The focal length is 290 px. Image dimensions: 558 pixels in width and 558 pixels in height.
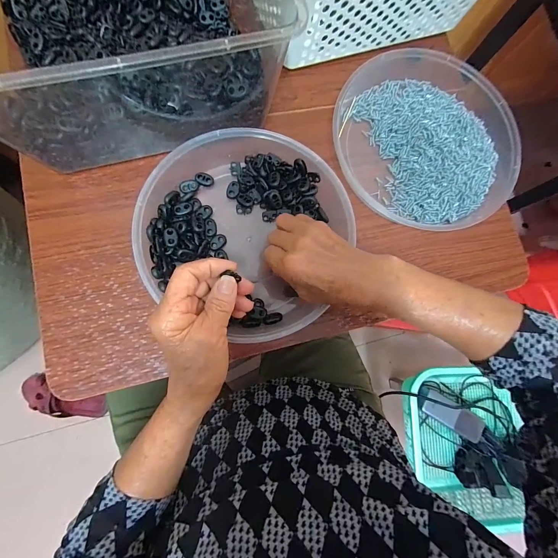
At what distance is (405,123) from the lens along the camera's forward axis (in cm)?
37.2

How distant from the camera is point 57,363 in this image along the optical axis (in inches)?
11.87

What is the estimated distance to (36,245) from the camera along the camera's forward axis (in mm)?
316

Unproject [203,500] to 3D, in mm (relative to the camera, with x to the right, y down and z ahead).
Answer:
(-64, 189, 247)

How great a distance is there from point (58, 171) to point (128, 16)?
20.4 cm

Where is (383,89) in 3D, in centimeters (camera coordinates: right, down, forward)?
(14.4, -26.2, 39.9)

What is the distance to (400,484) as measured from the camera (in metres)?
0.23

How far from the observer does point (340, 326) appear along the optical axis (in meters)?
0.34

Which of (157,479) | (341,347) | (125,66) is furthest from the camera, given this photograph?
(341,347)

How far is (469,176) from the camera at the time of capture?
1.185 feet

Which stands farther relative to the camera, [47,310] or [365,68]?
[365,68]

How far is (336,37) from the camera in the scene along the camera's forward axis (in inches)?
14.16

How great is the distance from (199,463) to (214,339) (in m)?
0.18

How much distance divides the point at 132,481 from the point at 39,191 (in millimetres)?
315

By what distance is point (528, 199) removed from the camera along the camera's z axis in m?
0.64

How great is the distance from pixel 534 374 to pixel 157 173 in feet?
1.26

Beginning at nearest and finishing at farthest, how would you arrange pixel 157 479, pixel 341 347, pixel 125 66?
pixel 125 66
pixel 157 479
pixel 341 347

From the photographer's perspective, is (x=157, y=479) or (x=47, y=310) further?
(x=47, y=310)

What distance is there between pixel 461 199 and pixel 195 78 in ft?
1.10

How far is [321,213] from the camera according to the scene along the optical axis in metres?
0.35

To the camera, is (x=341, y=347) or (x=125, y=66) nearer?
(x=125, y=66)

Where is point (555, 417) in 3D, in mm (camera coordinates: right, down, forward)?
(206, 103, 215)

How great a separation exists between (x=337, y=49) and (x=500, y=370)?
419 millimetres
